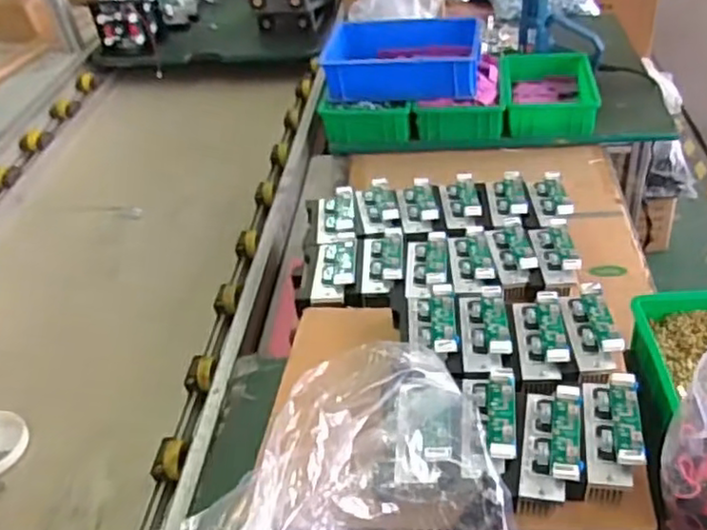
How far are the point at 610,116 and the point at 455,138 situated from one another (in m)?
0.358

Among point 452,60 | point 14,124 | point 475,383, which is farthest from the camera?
point 14,124

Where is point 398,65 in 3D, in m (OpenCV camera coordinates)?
(0.091, -0.374, 1.283)

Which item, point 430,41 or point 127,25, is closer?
point 430,41

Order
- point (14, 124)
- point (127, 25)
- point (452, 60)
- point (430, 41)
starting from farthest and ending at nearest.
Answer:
1. point (127, 25)
2. point (14, 124)
3. point (430, 41)
4. point (452, 60)

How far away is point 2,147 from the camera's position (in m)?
1.504

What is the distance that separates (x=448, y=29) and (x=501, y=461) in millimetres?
1009

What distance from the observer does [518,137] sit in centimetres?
128.8

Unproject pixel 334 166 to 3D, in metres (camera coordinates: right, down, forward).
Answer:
(-0.030, -0.197, 1.381)

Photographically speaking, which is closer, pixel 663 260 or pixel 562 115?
pixel 562 115

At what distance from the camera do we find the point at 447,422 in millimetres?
660

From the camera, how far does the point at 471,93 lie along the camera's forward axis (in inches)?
49.69

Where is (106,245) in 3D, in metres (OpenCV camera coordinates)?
(-0.435, -0.032, 1.299)

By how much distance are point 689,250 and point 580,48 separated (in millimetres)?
918

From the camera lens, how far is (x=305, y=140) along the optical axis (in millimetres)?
1375

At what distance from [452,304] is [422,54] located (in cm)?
70.8

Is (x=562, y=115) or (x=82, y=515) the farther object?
(x=562, y=115)

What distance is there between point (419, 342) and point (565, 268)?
0.243 m

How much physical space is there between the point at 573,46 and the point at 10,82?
1.301 meters

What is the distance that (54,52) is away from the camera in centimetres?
187.4

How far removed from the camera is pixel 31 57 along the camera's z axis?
1882 millimetres

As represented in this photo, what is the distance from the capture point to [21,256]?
4.223ft

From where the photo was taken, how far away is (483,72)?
4.385 ft
